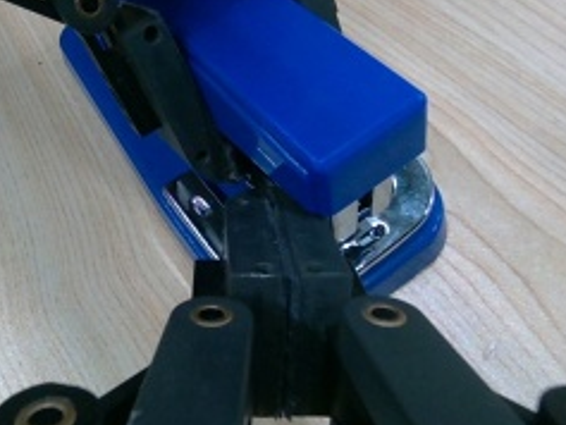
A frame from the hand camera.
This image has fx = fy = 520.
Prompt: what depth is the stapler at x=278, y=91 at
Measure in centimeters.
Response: Maybe 8.3 centimetres.

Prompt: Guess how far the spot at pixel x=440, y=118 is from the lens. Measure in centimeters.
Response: I'd say 15.1 centimetres.

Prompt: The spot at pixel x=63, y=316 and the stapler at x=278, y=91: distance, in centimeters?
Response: 8.4 centimetres or so.

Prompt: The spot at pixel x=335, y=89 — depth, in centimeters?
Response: About 8.3 centimetres.

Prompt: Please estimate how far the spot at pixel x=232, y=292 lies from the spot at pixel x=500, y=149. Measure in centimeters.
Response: Roughly 10.3 centimetres.

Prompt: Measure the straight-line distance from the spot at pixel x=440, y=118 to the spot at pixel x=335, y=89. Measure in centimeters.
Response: They're about 7.7 centimetres apart.

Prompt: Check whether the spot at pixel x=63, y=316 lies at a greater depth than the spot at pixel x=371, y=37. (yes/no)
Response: No

